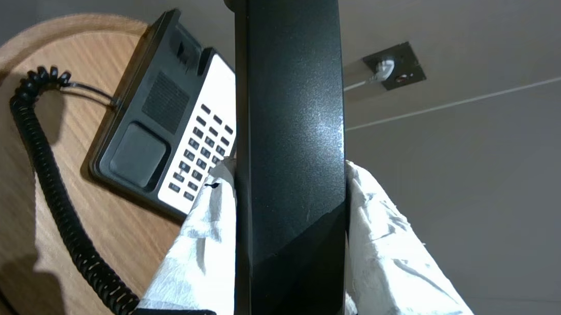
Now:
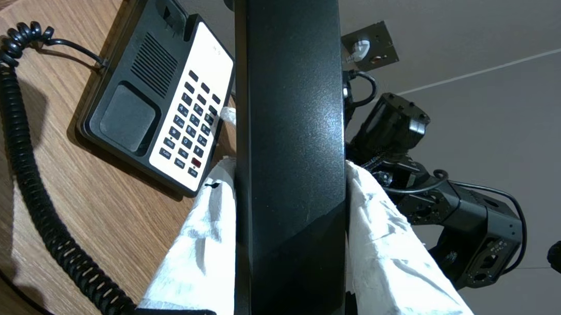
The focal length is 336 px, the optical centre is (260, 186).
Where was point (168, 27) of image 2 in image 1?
[181, 64]
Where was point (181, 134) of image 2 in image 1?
[191, 167]
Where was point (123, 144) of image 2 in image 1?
[133, 181]
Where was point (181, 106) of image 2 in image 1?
[192, 140]
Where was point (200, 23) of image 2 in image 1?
[215, 56]
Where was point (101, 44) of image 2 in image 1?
[117, 82]
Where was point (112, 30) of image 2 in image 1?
[128, 67]
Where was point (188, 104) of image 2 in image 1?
[199, 137]
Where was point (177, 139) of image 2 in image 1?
[187, 172]
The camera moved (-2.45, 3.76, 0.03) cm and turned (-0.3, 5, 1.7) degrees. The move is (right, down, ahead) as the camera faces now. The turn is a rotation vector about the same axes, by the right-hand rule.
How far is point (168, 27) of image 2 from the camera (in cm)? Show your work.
Same point in image 1: (181, 64)
Lens distortion: small
Corrected for the turn = (181, 64) rotated by (0.3, -5, -1.7) degrees = (145, 62)
Parallax in y = 62 - 27 = 35 px
Pixels from centre = 62 - 186 = -124 px
Depth = (focal length * move down - pixels from centre * move ahead) / parallax = (336 * 3.76 - (-124) * 0.03) / 35 = (1263.36 - (-3.72)) / 35 = 1267.08 / 35 = 36.2 cm
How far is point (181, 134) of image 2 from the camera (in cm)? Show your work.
Same point in image 1: (191, 167)
Lens distortion: small
Corrected for the turn = (191, 167) rotated by (0.3, -5, -1.7) degrees = (159, 167)
Parallax in y = 167 - 134 = 33 px
Pixels from centre = 167 - 186 = -19 px
Depth = (focal length * move down - pixels from centre * move ahead) / parallax = (336 * 3.76 - (-19) * 0.03) / 33 = (1263.36 - (-0.57)) / 33 = 1263.93 / 33 = 38.3 cm
